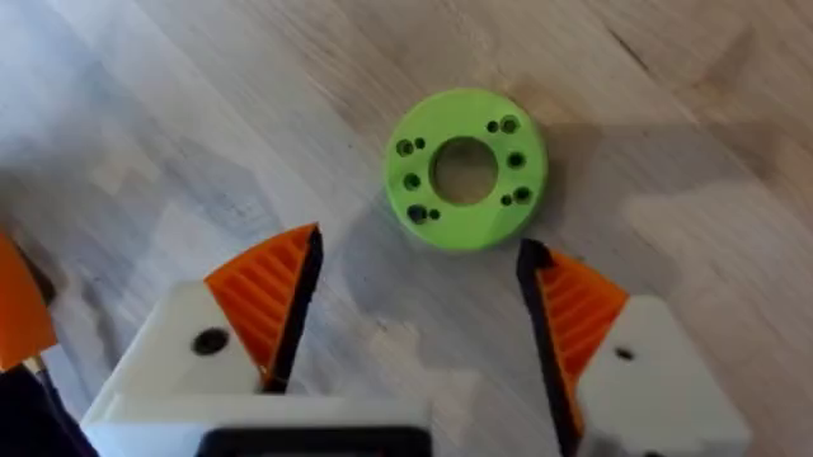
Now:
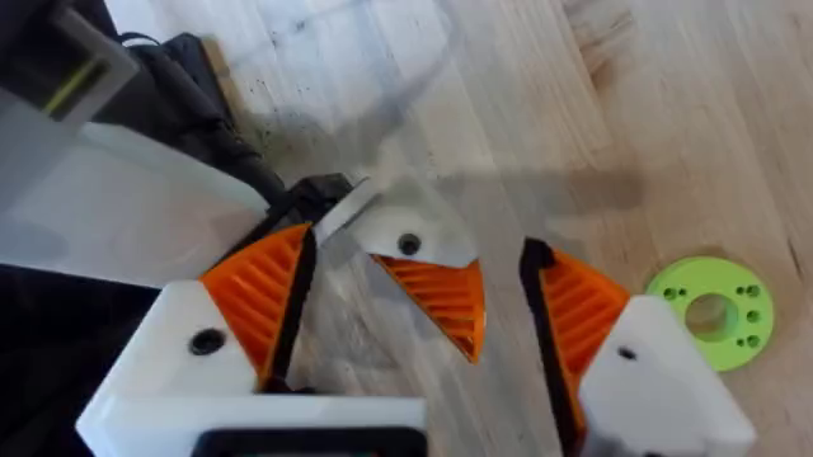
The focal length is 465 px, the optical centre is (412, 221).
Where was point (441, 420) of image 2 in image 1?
hidden
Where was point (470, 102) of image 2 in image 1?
[165, 35]
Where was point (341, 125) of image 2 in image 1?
[51, 127]
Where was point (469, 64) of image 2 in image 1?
out of view
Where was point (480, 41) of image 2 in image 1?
out of view
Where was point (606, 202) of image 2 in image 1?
[365, 85]
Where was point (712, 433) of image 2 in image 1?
on the gripper
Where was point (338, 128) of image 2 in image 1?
[50, 133]
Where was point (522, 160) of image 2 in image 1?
[250, 78]
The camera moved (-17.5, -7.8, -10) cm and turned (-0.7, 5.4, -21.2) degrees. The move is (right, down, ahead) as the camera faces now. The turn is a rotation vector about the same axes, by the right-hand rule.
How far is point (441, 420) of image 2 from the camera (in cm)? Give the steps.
Match in image 1: hidden, so can't triangulate
Depth ~ 40.8 cm
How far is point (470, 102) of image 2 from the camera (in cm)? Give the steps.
Match in image 1: (165, 35)
Lens distortion: small
Corrected for the turn = (165, 35) rotated by (0.7, -5.4, 21.2) degrees = (197, -70)
Shift in x = 197 - 470 = -273 px
Pixels from centre = 197 - 412 = -215 px
Depth = (focal length * move right - pixels from centre * move ahead) / shift = (465 * (-17.5) - (-215) * (-10)) / (-273) = (-8137.5 - 2150) / (-273) = -10287.5 / (-273) = 37.7 cm
